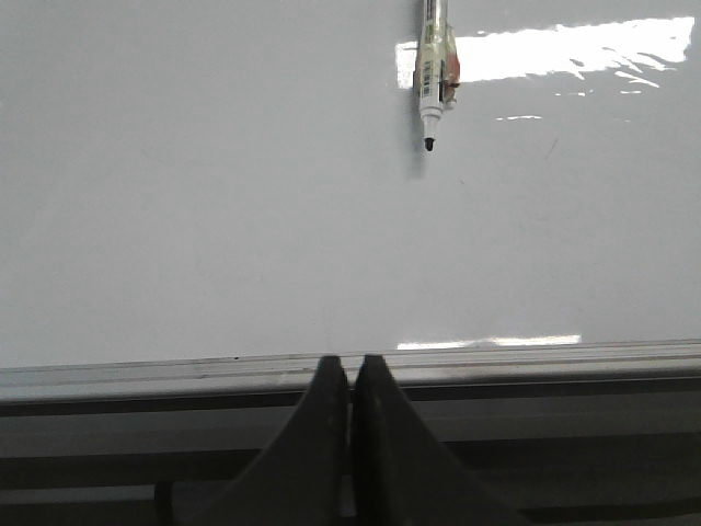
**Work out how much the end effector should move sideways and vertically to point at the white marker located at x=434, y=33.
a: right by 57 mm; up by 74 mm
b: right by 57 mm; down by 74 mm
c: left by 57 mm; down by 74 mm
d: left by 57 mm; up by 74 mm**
a

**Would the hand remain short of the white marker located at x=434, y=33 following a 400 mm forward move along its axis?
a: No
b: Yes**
a

